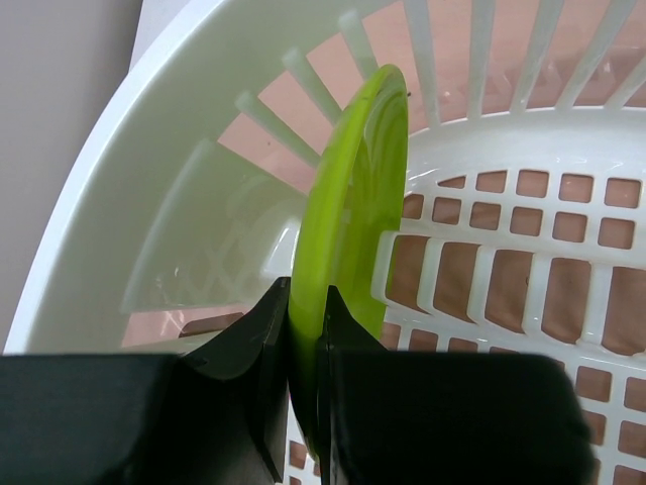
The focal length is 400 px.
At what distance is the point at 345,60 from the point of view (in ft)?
0.471

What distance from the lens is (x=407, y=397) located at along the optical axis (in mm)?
32

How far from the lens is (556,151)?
0.215 metres

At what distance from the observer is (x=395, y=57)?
0.502 feet

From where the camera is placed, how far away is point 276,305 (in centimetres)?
11.4

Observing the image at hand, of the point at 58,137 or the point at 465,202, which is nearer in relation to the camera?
the point at 465,202

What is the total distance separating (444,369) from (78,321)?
136 mm

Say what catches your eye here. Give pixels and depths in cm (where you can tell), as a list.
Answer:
- rack (132, 172): 12.7 cm
- green plate (353, 193)

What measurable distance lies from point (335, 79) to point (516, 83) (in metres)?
0.090

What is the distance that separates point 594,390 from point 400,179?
5.83 inches

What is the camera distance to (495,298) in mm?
184

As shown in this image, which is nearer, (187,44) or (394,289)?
(187,44)

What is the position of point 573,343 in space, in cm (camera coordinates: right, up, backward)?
(12.9, -5.0, -20.2)

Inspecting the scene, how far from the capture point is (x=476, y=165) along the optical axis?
23.1 cm

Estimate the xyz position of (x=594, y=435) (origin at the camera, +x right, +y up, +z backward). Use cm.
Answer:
(2.1, -1.5, -3.1)

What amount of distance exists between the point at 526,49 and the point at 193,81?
12.9cm

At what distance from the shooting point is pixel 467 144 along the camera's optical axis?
22.7 cm

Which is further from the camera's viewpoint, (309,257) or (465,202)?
(465,202)
